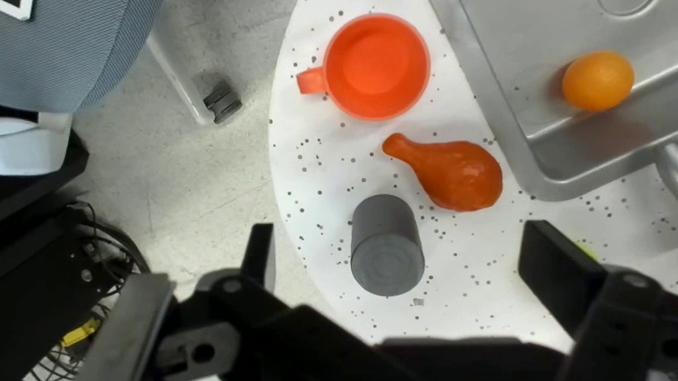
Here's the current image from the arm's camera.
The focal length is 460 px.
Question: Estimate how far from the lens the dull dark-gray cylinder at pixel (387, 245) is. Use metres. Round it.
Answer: 0.26 m

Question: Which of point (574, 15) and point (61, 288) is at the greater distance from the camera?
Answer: Point (61, 288)

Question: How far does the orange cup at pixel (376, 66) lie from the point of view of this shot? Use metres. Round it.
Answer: 0.28 m

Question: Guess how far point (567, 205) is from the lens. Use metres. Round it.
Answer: 0.31 m

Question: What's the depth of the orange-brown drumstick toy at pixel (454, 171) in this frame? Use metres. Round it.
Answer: 0.28 m

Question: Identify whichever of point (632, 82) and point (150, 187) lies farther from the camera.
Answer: Point (150, 187)

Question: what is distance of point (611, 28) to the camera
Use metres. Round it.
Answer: 0.32 m

